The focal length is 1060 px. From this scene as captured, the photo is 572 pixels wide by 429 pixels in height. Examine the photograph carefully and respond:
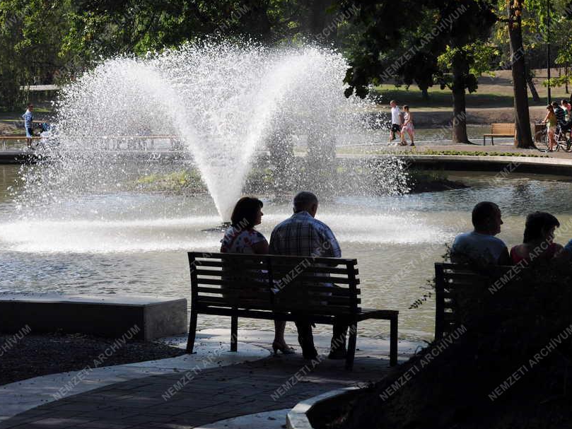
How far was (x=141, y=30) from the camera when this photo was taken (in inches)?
1269

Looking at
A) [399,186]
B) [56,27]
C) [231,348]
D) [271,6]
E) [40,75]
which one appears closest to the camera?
[231,348]

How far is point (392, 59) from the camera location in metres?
60.2

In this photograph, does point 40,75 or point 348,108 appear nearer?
point 348,108

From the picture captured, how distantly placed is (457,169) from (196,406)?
985 inches

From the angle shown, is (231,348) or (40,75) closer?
(231,348)

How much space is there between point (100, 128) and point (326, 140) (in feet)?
18.3

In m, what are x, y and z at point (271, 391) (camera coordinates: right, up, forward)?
(-0.09, -1.14, 6.80)

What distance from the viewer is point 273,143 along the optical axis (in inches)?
1019

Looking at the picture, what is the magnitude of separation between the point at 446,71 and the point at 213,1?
25.9 meters

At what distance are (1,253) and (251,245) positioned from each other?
8094 millimetres

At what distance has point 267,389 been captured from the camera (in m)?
6.90

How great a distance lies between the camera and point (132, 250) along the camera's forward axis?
15462 millimetres

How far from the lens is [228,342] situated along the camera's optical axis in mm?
8819

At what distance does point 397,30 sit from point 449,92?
73354 mm

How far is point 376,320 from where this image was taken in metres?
10.5

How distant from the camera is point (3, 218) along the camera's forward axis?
2048 centimetres

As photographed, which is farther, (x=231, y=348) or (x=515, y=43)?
(x=515, y=43)

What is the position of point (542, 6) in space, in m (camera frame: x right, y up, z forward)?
(8.77, 7.13, 36.06)

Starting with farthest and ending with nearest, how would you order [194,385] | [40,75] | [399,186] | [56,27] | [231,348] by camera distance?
[40,75] > [56,27] > [399,186] > [231,348] > [194,385]

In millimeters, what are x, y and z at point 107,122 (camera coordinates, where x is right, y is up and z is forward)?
(-4380, 2251, 25952)

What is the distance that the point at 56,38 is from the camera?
43.8 m

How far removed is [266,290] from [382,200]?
1517cm
